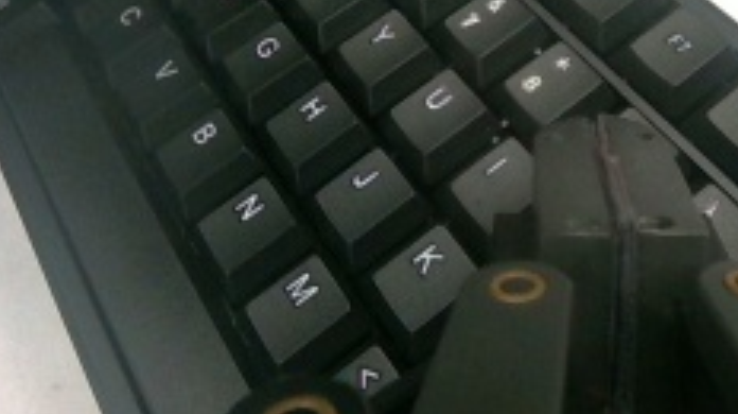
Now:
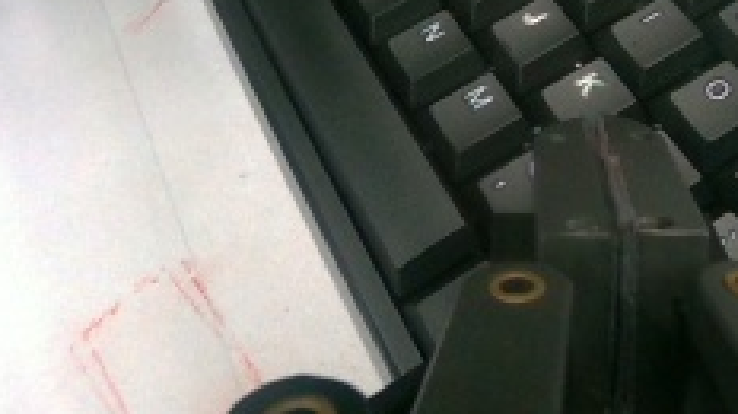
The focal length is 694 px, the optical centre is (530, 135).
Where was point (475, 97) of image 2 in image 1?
[298, 288]
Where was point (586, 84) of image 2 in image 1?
[425, 260]
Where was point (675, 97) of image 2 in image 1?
hidden
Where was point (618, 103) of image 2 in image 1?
[461, 281]
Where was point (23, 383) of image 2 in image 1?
out of view
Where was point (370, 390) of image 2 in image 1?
out of view
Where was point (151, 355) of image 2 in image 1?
out of view
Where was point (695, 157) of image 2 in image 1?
hidden
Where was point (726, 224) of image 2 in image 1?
out of view
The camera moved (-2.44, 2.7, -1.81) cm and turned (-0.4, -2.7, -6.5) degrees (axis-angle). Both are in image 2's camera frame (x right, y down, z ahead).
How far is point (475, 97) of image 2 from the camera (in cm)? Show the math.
In image 1: (298, 288)
Lens distortion: small
With the camera's turn undone = (298, 288) rotated by (0.4, 2.7, 6.5) degrees = (319, 256)
Disparity in y = 256 - 97 = 159 px
Pixels from centre = 256 - 135 = 121 px
Depth = (focal length × move down - pixels from centre × move ahead) / disparity = (694 × 2.7 - 121 × (-1.81)) / 159 = (1873.8 - (-219.01)) / 159 = 2092.81 / 159 = 13.2 cm
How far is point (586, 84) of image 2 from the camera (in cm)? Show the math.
In image 1: (425, 260)
Lens distortion: small
With the camera's turn undone = (425, 260) rotated by (0.4, 2.7, 6.5) degrees = (445, 243)
Disparity in y = 243 - 84 = 159 px
Pixels from centre = 243 - 135 = 108 px
Depth = (focal length × move down - pixels from centre × move ahead) / disparity = (694 × 2.7 - 108 × (-1.81)) / 159 = (1873.8 - (-195.48)) / 159 = 2069.28 / 159 = 13.0 cm
